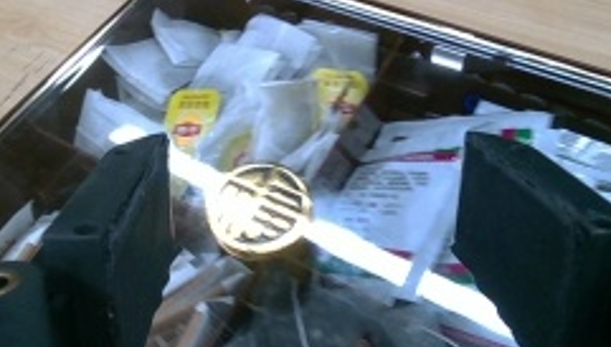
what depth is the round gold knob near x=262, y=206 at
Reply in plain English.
In this image, the depth of the round gold knob near x=262, y=206 is roughly 17.4 cm.
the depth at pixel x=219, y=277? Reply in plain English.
The estimated depth of pixel x=219, y=277 from the camera is 19.1 cm.
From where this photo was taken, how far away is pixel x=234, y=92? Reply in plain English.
The photo places pixel x=234, y=92 at a depth of 23.8 cm.
